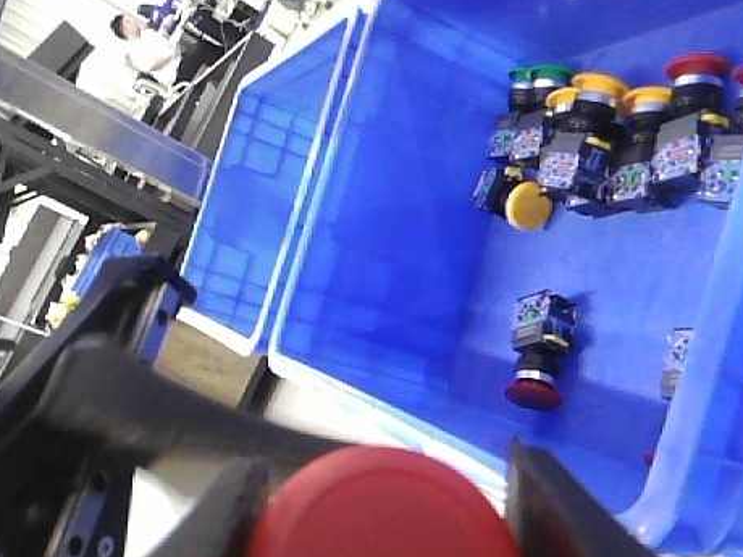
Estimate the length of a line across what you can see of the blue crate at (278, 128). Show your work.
Actual size ≈ 32.0 cm
Edge pixels: (214, 336), (303, 48)
Size in pixels = sqrt((303 - 214)^2 + (336 - 48)^2) = 301 px
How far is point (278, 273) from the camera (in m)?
0.671
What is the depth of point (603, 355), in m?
0.523
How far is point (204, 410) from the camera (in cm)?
17.2
